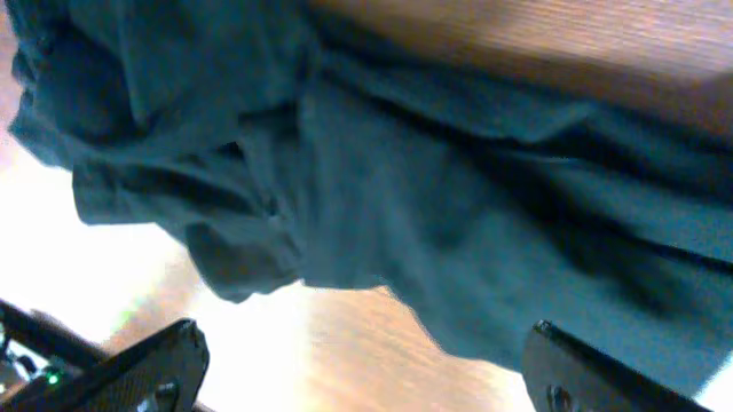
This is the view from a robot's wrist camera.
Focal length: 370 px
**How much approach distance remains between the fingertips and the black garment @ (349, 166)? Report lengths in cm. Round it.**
~6 centimetres.

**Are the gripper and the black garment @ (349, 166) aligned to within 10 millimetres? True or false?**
False.

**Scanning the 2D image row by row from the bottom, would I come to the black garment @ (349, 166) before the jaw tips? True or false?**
False.

